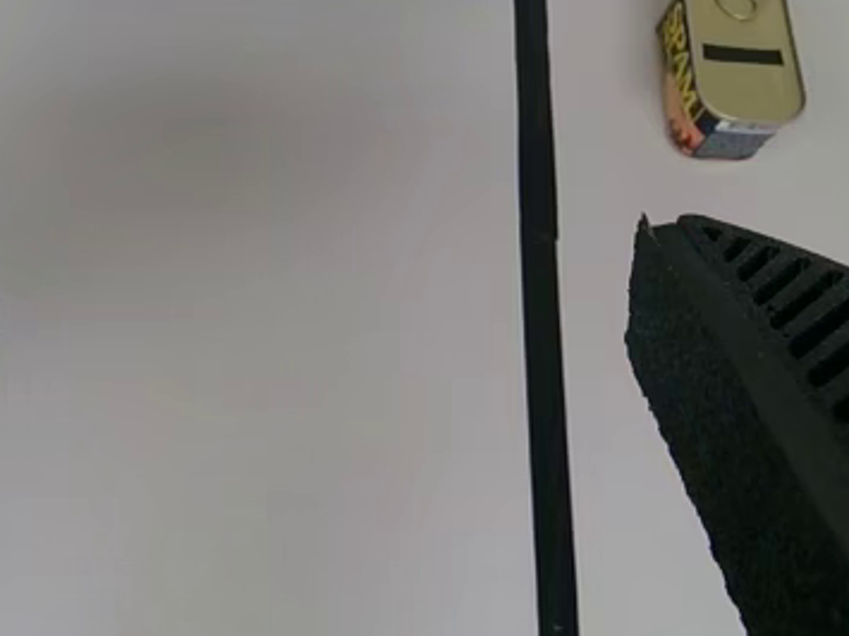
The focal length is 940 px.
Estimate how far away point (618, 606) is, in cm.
40.2
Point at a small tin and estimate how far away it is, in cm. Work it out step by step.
Position in the image: (735, 89)
Edge pixels: (666, 63), (795, 52)
Span in the image = √((795 − 666)² + (63 − 52)²) = 129 px
True span ≈ 6.3 cm
Depth = focal length × true span / span in the image = 940 × 6.3 / 129 = 45.9 cm
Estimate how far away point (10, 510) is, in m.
0.40
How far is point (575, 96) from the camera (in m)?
0.51
